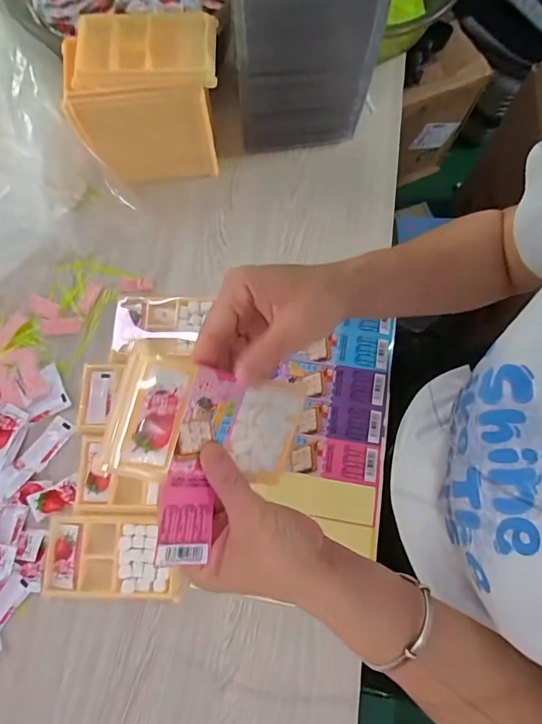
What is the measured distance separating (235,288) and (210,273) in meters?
0.258

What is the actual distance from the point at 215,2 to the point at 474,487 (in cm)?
60.9

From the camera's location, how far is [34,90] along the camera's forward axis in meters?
0.419

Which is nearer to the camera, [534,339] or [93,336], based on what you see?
[534,339]

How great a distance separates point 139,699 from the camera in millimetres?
397

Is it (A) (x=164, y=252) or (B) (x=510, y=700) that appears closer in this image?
(B) (x=510, y=700)

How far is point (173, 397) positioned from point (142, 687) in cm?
32.4

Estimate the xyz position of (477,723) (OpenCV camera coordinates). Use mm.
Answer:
(134, 235, 287)

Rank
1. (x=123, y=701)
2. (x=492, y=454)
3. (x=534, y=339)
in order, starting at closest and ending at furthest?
1. (x=534, y=339)
2. (x=492, y=454)
3. (x=123, y=701)

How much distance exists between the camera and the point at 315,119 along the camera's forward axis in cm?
49.8

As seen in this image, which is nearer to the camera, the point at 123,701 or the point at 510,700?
the point at 510,700

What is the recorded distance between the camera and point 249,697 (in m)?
0.397

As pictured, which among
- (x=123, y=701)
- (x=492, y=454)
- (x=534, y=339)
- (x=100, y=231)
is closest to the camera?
(x=534, y=339)

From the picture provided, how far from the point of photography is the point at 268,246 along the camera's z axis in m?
0.516

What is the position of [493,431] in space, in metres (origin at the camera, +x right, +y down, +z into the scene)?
(0.146, 0.045, 0.288)

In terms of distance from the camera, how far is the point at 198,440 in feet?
0.875

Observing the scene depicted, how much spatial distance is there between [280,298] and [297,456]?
23.0 centimetres

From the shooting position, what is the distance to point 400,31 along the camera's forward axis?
0.513m

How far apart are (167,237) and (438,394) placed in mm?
363

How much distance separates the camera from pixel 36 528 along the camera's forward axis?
439 millimetres

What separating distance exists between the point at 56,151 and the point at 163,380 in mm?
375

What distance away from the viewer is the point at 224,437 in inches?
10.94

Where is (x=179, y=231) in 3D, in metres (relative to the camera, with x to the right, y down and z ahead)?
(-0.116, -0.164, 0.535)
